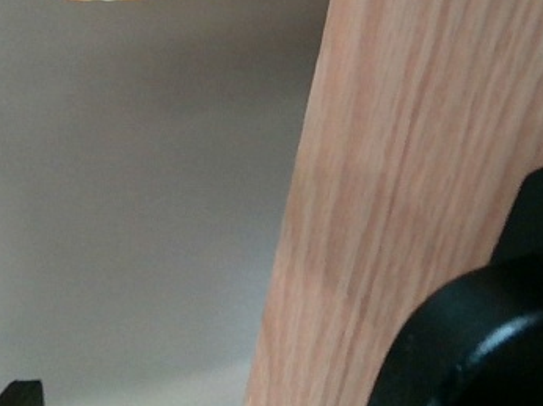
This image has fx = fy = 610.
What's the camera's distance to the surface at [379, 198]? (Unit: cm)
17.7 cm
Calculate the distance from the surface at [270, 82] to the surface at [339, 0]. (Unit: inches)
7.7 in
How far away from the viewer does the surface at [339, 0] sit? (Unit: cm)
18.6 cm
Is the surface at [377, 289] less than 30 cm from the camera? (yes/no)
Yes
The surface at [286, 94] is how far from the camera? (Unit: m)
0.390 m
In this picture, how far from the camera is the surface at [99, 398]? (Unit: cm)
46.2 cm
